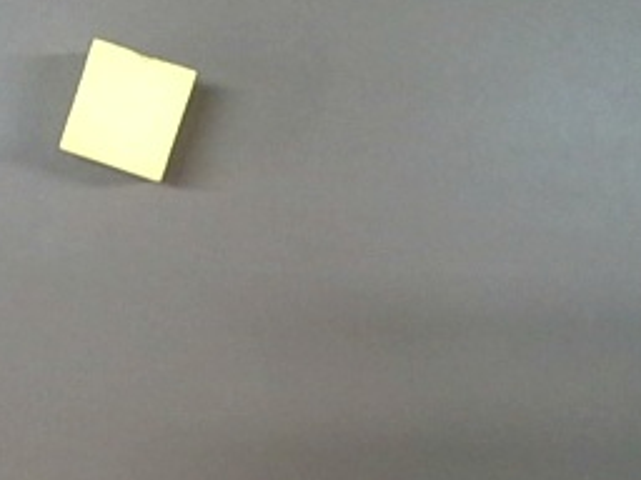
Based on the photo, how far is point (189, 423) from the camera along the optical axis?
0.607 metres

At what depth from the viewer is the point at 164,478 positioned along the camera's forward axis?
60.6 centimetres

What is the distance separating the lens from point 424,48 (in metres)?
0.622

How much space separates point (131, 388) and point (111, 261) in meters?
0.082

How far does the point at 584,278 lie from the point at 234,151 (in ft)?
0.777

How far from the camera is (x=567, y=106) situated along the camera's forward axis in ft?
2.102

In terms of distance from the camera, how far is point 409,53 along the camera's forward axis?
2.035 feet

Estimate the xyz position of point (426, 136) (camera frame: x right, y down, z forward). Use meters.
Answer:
(0.062, -0.062, 0.625)

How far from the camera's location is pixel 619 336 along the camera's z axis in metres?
0.657

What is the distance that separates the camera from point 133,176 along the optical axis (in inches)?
23.32

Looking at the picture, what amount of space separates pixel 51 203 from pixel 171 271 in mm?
85

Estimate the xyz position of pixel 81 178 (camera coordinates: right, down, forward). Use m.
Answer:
(-0.146, -0.038, 0.586)

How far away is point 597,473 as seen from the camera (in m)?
0.661

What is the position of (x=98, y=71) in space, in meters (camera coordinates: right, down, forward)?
(-0.121, -0.092, 0.528)

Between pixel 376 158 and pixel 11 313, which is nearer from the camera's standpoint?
pixel 11 313

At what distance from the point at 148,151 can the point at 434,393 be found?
0.803 feet

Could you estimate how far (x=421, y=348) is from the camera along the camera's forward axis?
633mm

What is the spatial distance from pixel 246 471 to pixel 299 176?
0.624ft

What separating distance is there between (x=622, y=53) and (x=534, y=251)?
129mm

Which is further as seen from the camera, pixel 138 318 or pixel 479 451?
pixel 479 451

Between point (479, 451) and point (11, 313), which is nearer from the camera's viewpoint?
point (11, 313)
